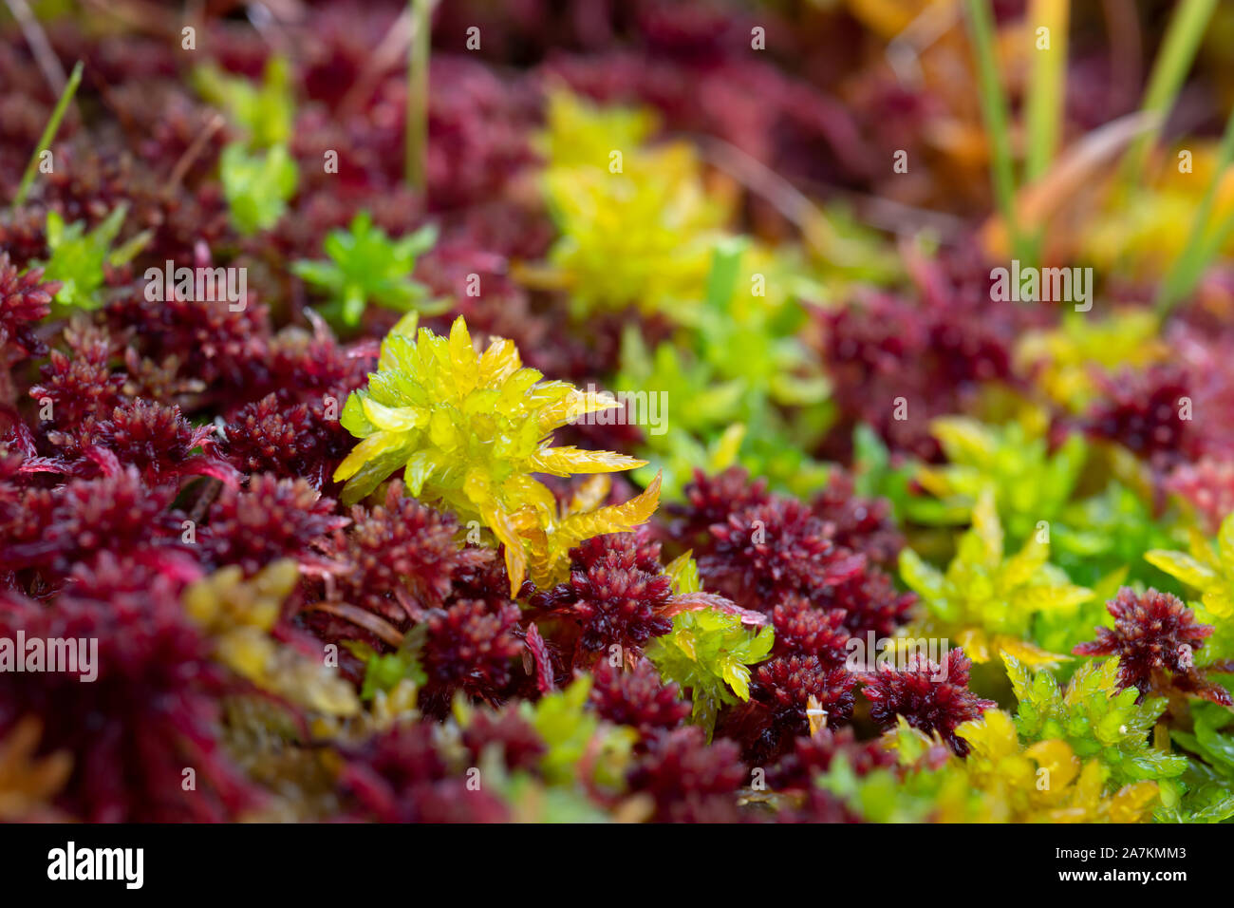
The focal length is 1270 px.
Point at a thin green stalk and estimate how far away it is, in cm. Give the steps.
Location: (47, 135)
Edge pixels: (12, 209), (81, 61)
Size in pixels = sqrt((81 - 12)^2 + (209 - 61)^2) = 163 px
Physical size: about 2.4 cm
Distance = focal length * physical size / size in pixels = 1270 * 2.4 / 163 = 18.7 cm
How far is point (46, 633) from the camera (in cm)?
13.0
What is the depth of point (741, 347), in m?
0.22
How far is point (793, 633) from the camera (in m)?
0.16
